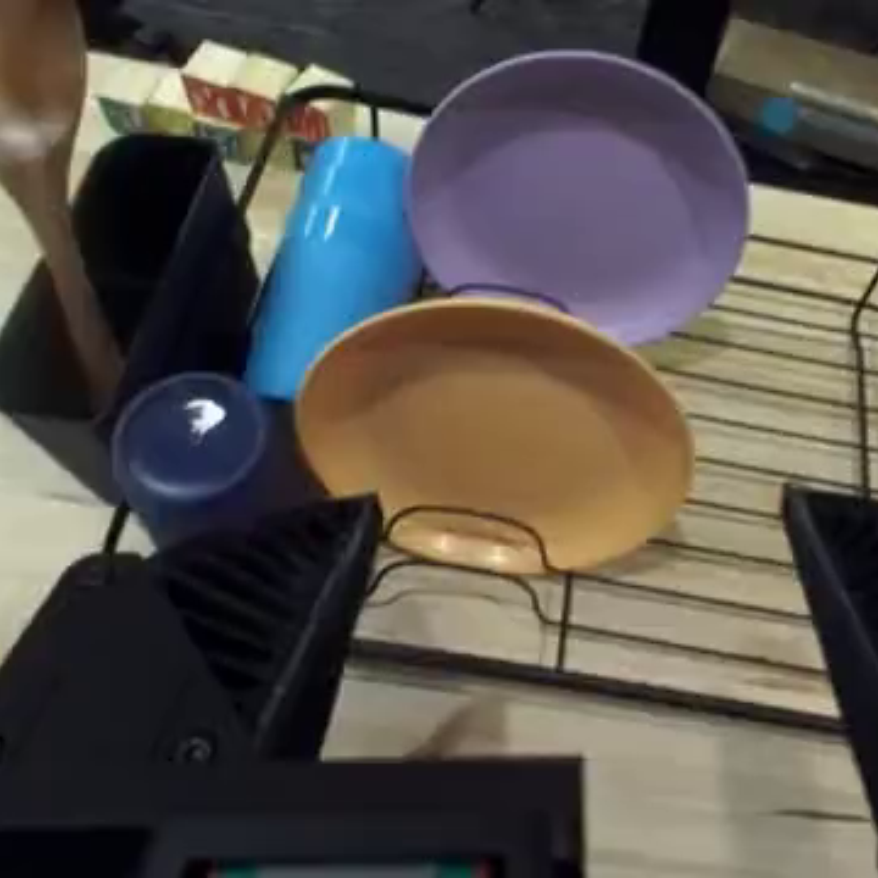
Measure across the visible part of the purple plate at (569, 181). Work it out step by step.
Actual size: about 17.1 cm
Edge pixels: (421, 138), (745, 237)
Size in the image = sqrt((745 - 421)^2 + (237 - 138)^2) = 339 px
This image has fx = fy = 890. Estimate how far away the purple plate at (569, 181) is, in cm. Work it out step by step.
Distance from the camera = focal length * actual size / size in the image = 890 * 17.1 / 339 = 44.9 cm
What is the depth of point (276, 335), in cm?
42.9
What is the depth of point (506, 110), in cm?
43.3
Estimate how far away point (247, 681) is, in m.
0.130
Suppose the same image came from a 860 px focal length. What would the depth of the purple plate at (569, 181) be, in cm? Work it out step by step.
Distance from the camera = focal length * actual size / size in the image = 860 * 17.1 / 339 = 43.4 cm
